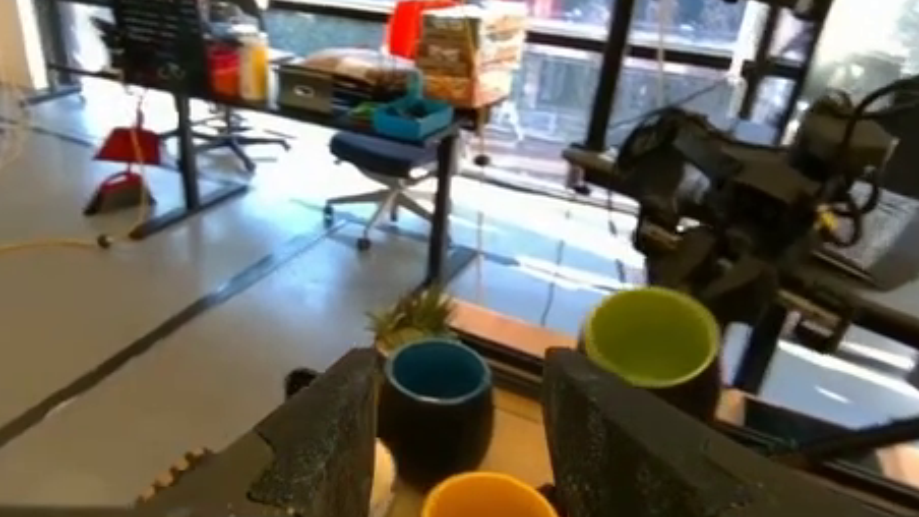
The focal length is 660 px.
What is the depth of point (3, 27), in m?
4.489
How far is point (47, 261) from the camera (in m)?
2.814
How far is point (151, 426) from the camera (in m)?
1.997
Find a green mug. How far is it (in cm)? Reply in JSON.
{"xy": [649, 334], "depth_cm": 45.5}
